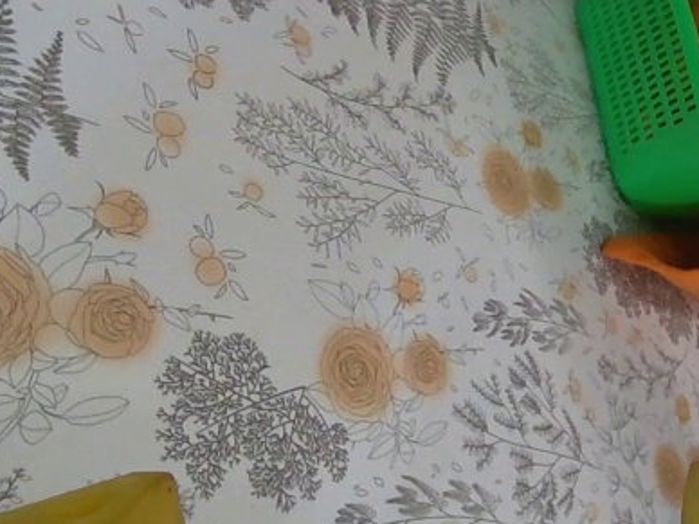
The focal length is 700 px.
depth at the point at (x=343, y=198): 33cm
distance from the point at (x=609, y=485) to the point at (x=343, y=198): 23cm
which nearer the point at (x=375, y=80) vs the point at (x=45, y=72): the point at (x=45, y=72)
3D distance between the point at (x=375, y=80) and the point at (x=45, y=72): 17cm
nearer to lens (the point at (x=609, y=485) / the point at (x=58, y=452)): the point at (x=58, y=452)
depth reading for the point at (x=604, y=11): 51cm
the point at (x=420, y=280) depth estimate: 35cm
